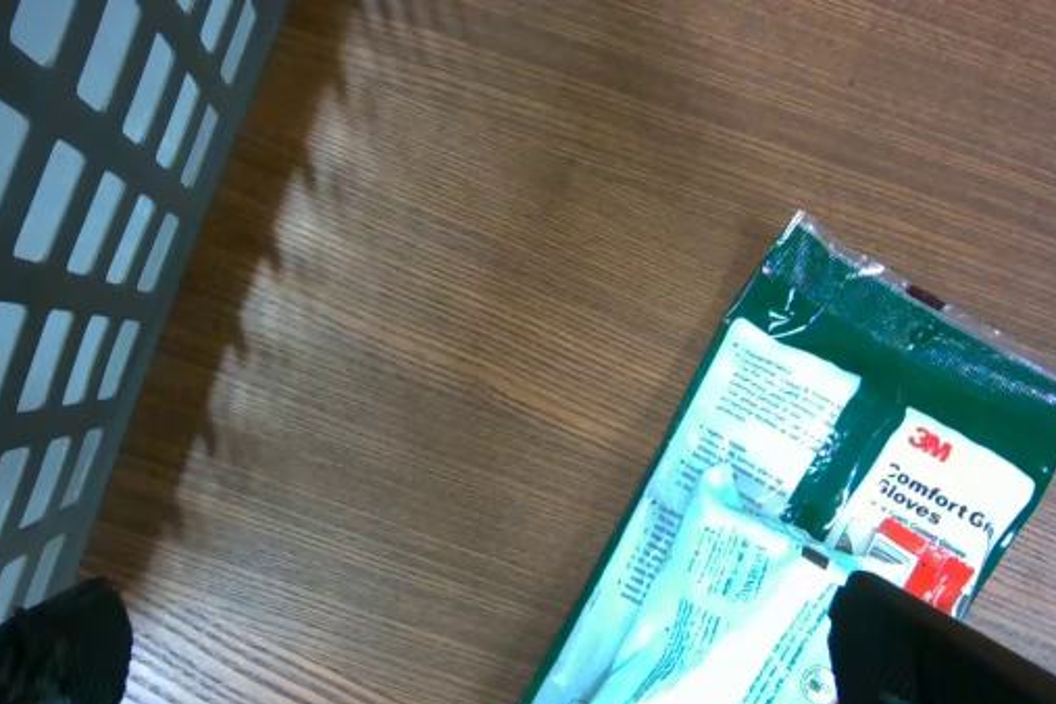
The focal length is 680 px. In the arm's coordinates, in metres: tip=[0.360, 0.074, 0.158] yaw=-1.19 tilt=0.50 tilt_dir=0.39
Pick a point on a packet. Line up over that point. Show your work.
Packet: pixel (875, 423)
Going straight down, the gripper lands at: (479, 481)
Error right in the picture ~ 0.149 m
Error up in the picture ~ 0.024 m
Picture right, in the arm's axes = (cos(yaw), sin(yaw)) = (cos(-1.19), sin(-1.19)) = (0.372, -0.928)
Picture up, in the arm's axes = (-sin(yaw), cos(yaw)) = (0.928, 0.372)
Move = error right * picture right + error up * picture up = 0.149 * (0.372, -0.928) + 0.024 * (0.928, 0.372) = (0.078, -0.129) m
New position = tip + move = (0.360, 0.074) + (0.078, -0.129) = (0.438, -0.055) m
Distance to move = sqrt(0.078**2 + (-0.129)**2) = 0.151 m
Lined up already (within 0.02 m)? 0.151 >= 0.02, so no
